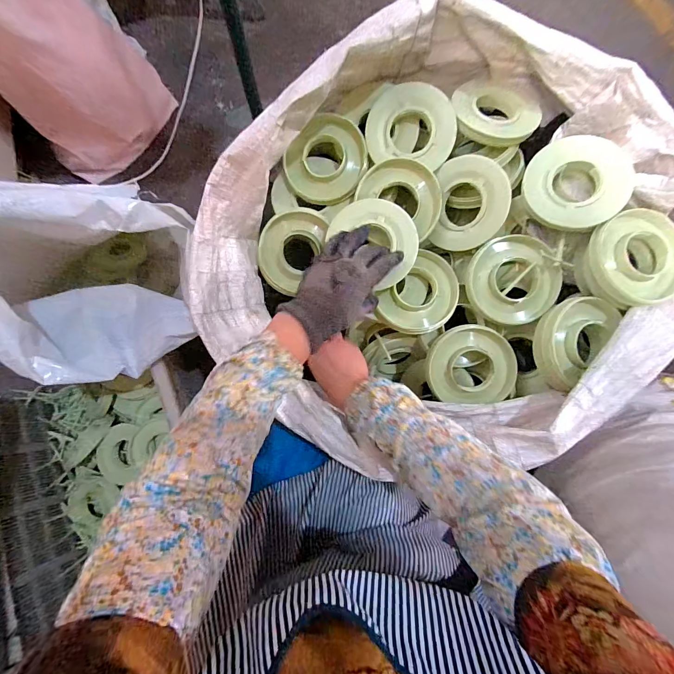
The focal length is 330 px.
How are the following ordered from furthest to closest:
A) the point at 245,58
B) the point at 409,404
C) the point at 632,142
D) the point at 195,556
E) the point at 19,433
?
the point at 245,58 → the point at 19,433 → the point at 632,142 → the point at 409,404 → the point at 195,556

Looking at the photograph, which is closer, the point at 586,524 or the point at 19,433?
the point at 586,524

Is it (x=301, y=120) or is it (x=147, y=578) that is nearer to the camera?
(x=147, y=578)

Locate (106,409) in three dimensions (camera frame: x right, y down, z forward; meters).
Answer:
(-0.551, 0.174, 0.800)

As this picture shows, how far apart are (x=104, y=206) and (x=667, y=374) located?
3.810ft

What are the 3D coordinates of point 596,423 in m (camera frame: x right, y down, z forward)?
(0.337, 0.112, 0.434)

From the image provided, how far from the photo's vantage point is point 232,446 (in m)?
0.310

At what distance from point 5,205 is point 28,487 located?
62.4 cm

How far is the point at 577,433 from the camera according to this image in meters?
0.420

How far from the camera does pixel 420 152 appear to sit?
50.7 centimetres

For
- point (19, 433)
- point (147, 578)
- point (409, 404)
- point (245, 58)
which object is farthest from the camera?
point (245, 58)

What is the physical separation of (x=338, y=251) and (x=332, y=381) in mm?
177

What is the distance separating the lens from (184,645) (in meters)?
0.227

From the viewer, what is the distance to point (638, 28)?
1.470 metres

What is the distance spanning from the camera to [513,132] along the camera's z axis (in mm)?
489

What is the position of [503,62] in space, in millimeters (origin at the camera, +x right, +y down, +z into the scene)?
(246, -404, 492)

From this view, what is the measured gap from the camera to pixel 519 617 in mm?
249

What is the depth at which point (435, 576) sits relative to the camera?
408 mm

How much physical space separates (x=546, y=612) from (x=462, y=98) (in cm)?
62.2

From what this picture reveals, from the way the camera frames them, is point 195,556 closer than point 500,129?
Yes

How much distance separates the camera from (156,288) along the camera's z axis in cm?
98.1

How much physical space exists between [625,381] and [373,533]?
0.386 meters

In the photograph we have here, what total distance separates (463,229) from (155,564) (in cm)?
53.0
